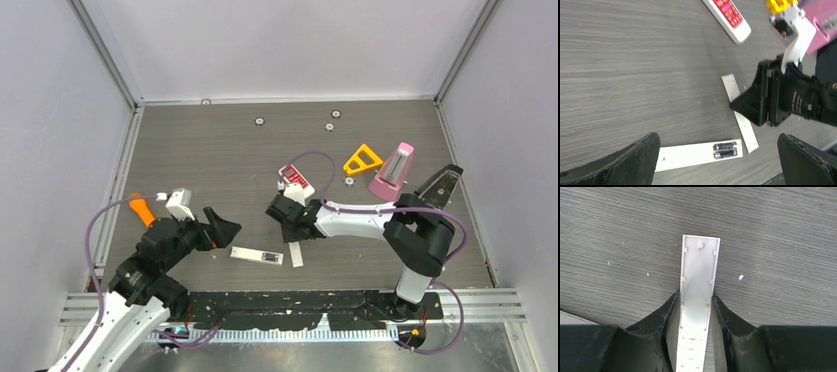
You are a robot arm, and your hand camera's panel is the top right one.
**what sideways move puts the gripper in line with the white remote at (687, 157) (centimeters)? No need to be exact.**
Left: 5 centimeters

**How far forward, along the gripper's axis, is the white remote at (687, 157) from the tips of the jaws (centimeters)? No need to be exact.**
5 centimeters

